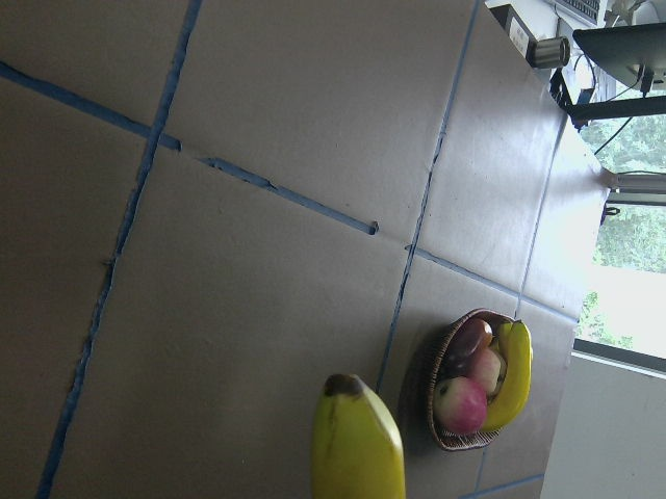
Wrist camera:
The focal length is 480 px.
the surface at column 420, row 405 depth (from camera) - 74.5 centimeters.
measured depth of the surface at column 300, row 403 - 55.9 centimeters.
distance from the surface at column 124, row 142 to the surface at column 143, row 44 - 8.0 centimeters.
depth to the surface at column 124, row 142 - 38.1 centimeters.
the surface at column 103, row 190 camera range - 37.4 centimeters.
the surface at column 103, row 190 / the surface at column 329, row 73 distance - 27.4 centimeters.
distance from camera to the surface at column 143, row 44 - 38.2 centimeters.
